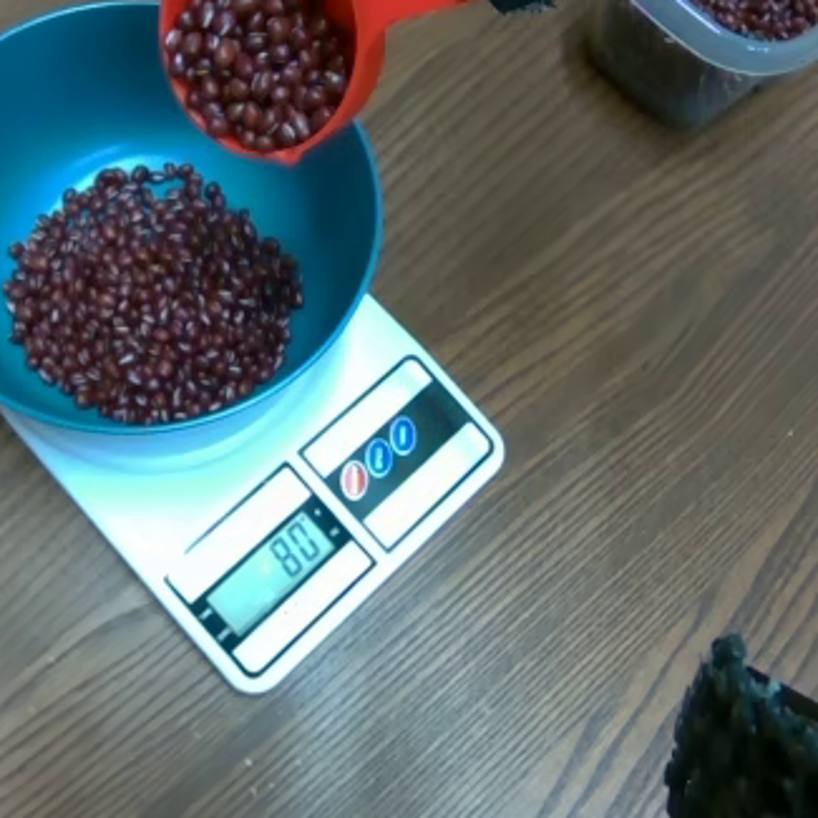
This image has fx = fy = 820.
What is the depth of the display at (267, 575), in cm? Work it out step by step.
Physical span ~ 5.1 cm
Edges: (224, 617), (318, 527)
Apparent span = sqrt((318 - 224)**2 + (617 - 527)**2) = 130 px
Distance = focal length * physical span / apparent span = 820 * 5.1 / 130 = 32.2 cm
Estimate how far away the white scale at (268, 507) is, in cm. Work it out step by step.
Physical span ~ 14.9 cm
Edges: (126, 560), (395, 326)
Apparent span = sqrt((395 - 126)**2 + (560 - 326)**2) = 357 px
Distance = focal length * physical span / apparent span = 820 * 14.9 / 357 = 34.2 cm
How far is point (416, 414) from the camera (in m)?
0.349
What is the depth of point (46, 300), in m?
0.321
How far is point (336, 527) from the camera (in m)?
0.333
